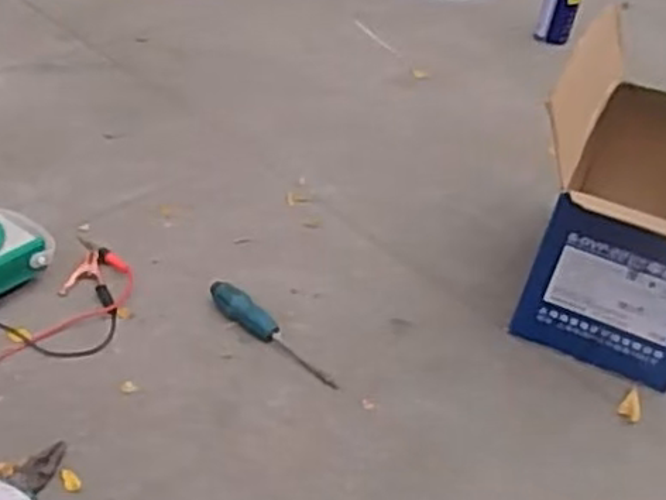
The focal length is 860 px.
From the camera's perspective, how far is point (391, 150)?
4.422ft

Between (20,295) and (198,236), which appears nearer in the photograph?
(20,295)

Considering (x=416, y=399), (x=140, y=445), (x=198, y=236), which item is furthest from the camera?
(x=198, y=236)

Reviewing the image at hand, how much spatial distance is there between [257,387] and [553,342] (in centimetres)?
35.7

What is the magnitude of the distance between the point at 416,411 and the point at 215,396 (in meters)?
0.220

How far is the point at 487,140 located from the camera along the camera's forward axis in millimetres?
1403

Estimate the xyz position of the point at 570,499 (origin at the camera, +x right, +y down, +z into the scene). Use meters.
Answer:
(0.238, 0.252, 0.856)

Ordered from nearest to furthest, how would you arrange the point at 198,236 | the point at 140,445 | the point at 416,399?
1. the point at 140,445
2. the point at 416,399
3. the point at 198,236

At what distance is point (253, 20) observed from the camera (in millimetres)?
1663

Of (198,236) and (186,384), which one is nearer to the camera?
(186,384)

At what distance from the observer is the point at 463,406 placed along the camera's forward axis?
3.115ft

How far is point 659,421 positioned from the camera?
97.2 cm

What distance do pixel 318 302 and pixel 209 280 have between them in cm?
13.5

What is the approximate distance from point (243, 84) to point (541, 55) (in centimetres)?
58.2

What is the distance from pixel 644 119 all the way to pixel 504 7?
2.721 feet

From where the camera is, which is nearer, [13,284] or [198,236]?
[13,284]

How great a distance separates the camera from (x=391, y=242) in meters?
1.168

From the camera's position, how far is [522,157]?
1369 mm

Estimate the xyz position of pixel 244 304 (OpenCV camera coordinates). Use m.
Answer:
(-0.103, 0.065, 0.992)

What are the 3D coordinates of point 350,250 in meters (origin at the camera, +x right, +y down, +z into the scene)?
(0.021, 0.005, 1.139)

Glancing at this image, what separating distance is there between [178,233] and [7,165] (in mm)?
280

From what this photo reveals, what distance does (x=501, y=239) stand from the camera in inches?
47.29

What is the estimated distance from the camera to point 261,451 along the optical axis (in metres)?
0.857
